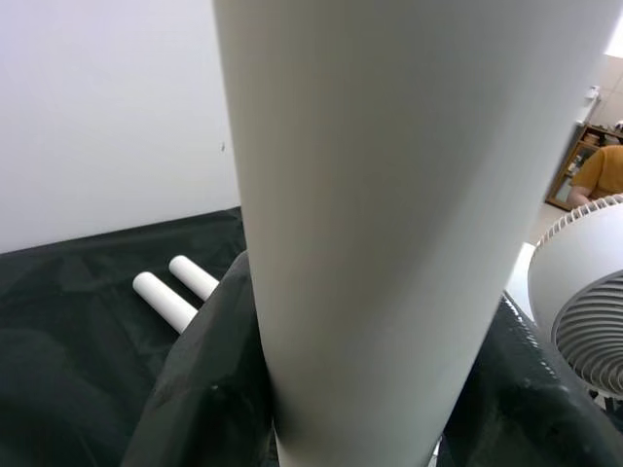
Input: How far from the camera would you say the leg seen at column 370, row 214 is? Roughly is fine.
Output: 5 centimeters
Input: How far apart, point to point, are the point at column 437, row 441 and the leg seen at column 370, row 214? Roughly is fine.
Output: 5 centimeters
Input: Which is further off, the point at column 291, row 384 or the point at column 146, row 307?
Output: the point at column 146, row 307
Input: How far does the point at column 524, row 26 lie from the point of view of this shot? Roughly is fine.
Output: 4 centimeters
Input: Estimate the distance from the camera to the point at column 164, row 271. Roughly is fine.
Output: 58 centimeters
Input: how far away is the point at column 234, row 34 from the camera in this shot
Roughly is fine.
Output: 5 centimeters
Input: I'm trying to figure out if the point at column 437, row 441 or the point at column 423, row 79 is closer to the camera. Which?
Output: the point at column 423, row 79
